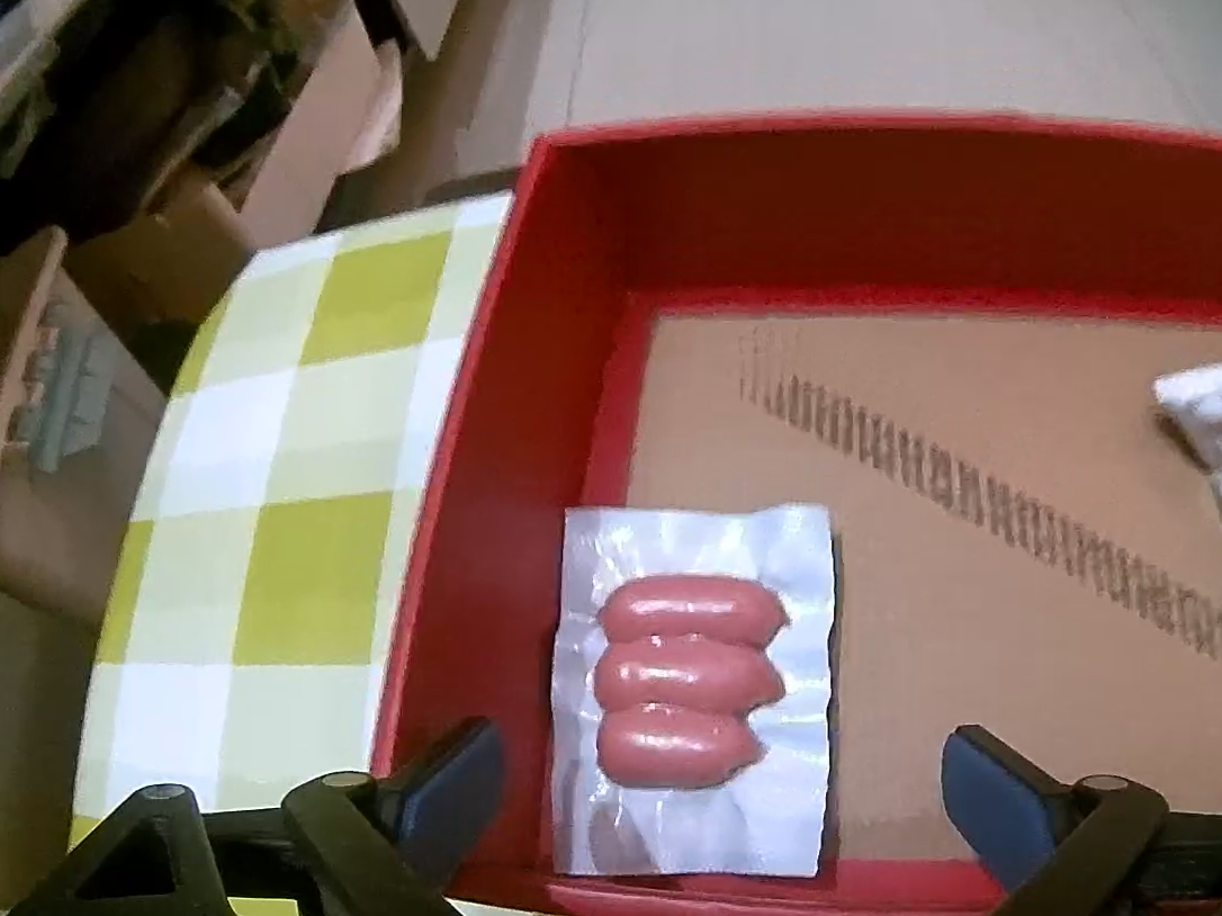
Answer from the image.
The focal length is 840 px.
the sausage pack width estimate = 6.8 cm.
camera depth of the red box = 21.0 cm.
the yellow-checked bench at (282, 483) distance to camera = 25.6 cm.
